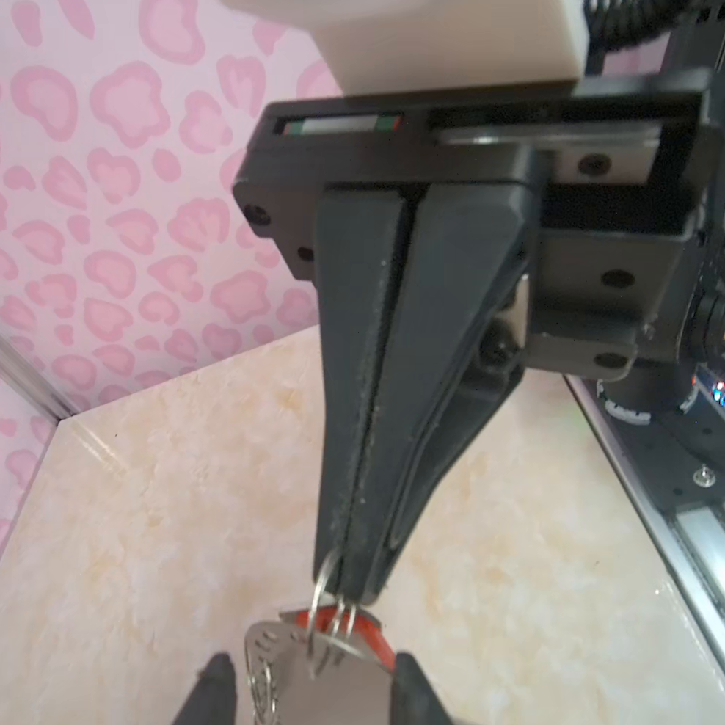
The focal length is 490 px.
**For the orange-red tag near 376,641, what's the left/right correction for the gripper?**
Right by 1.6 centimeters

